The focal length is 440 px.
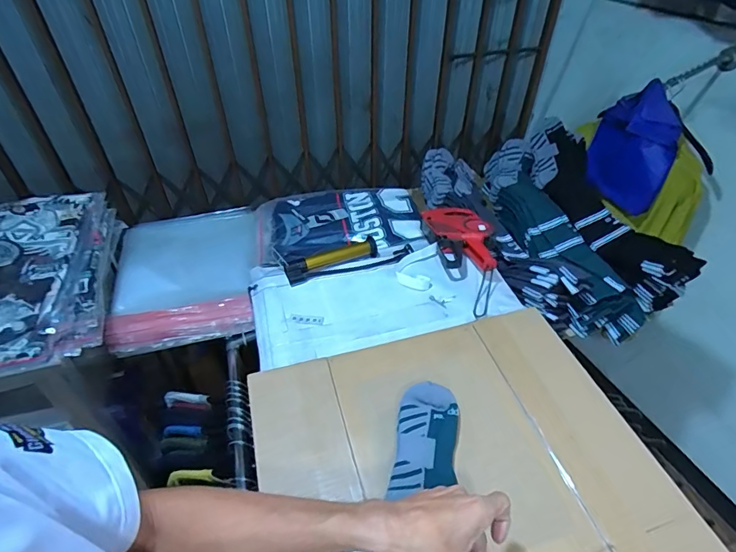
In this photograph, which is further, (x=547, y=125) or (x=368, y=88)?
(x=368, y=88)

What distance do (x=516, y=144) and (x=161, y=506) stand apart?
3.633ft

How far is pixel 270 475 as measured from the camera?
0.569 m

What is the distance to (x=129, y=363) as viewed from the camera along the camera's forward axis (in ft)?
3.522

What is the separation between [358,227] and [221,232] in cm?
38.1

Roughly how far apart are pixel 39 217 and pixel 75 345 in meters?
0.304

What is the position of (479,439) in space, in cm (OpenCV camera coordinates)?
(15.6, 22.9, 61.5)

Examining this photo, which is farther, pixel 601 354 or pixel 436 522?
pixel 601 354

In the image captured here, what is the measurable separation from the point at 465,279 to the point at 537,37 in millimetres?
1522

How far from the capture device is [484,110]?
6.740 ft

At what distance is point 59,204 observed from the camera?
842 mm

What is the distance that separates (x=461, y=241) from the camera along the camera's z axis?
882mm

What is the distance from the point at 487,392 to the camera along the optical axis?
2.184ft

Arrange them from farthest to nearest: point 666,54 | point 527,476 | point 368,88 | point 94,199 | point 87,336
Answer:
point 368,88 → point 666,54 → point 94,199 → point 87,336 → point 527,476

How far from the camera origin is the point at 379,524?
15.48 inches

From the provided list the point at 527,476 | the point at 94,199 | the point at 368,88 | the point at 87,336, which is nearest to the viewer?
the point at 527,476

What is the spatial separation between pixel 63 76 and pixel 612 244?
1.818m

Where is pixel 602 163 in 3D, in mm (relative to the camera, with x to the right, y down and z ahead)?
(735, -352, 1372)

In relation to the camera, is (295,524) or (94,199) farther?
(94,199)

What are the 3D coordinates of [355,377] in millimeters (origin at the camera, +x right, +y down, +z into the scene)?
(-19, 159, 687)

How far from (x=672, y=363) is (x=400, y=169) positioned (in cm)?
133.7

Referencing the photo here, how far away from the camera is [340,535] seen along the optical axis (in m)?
0.394

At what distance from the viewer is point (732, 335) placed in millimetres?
1382
